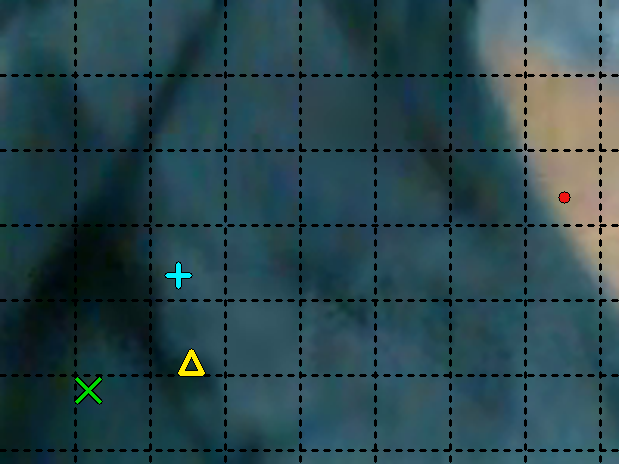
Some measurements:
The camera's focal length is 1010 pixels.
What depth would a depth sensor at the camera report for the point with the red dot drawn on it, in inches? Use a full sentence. Relative to the camera, the point with the red dot drawn on it sits at a depth of 6.5 inches.
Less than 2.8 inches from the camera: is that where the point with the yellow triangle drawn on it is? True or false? false
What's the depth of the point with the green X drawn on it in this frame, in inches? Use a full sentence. The point with the green X drawn on it sits 6.3 inches from the camera.
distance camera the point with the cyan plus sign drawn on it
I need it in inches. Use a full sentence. From the viewpoint of this photo, the point with the cyan plus sign drawn on it is 6.2 inches away.
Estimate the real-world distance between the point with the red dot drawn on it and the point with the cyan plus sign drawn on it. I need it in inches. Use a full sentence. As the crow flies, the point with the red dot drawn on it to the point with the cyan plus sign drawn on it is 2.5 inches.
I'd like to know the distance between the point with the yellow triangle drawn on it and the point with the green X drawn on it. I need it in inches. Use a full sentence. A string stretched from the point with the yellow triangle drawn on it to the point with the green X drawn on it would measure 0.7 inches.
